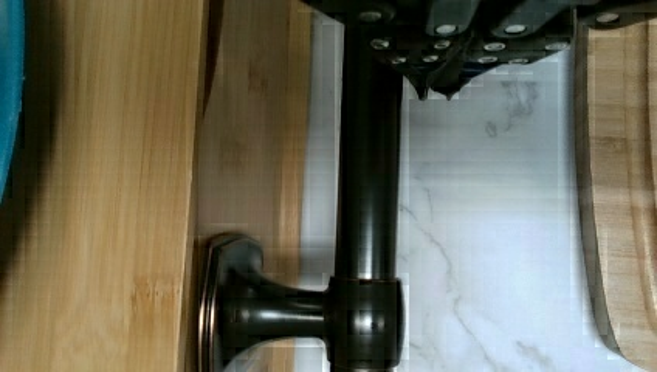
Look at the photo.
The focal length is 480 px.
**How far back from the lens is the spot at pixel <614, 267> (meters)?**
Approx. 0.203 m

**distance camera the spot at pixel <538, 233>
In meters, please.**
Approx. 0.213 m

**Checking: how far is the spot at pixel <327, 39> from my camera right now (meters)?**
Approx. 0.236 m

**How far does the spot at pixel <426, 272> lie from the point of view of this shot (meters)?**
Approx. 0.221 m

